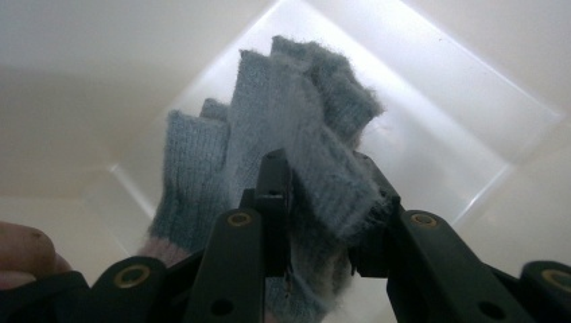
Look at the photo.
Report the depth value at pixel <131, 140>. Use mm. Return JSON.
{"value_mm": 208}
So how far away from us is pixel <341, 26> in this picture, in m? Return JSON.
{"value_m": 0.208}
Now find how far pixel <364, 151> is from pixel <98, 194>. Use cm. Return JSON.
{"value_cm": 19.1}
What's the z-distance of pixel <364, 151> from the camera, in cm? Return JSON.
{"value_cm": 19.5}
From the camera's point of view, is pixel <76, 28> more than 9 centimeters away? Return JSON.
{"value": true}
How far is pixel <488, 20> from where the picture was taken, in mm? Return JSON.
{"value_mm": 176}
